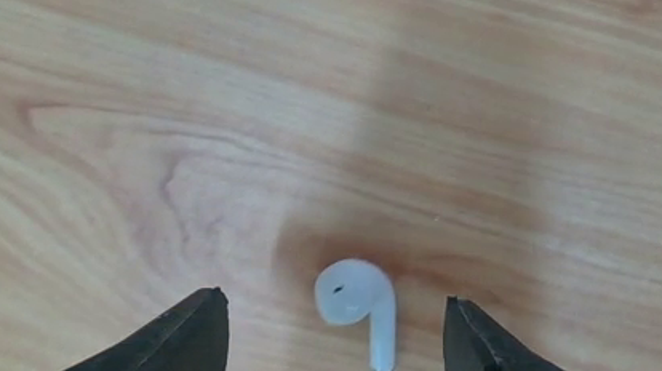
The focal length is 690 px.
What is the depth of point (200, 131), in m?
0.170
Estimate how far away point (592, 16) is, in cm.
15.2
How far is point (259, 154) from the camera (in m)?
0.169
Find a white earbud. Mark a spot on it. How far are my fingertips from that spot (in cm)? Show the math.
Where the fingertips would meet: at (331, 309), depth ≈ 14.9 cm
White earbud: at (354, 290), depth ≈ 16.4 cm
Forward = object depth − fingertip depth = 16.4 − 14.9 = 1.5 cm
Right of the fingertips ≈ 0.5 cm
Down from the fingertips ≈ -0.3 cm
Total distance = √(forward² + right² + down²) = √(1.5² + 0.5² + (-0.3)²) = 1.6 cm
